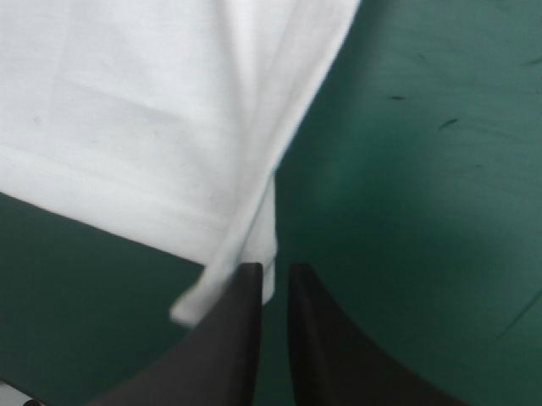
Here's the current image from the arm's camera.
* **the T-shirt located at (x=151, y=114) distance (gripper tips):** 82 mm
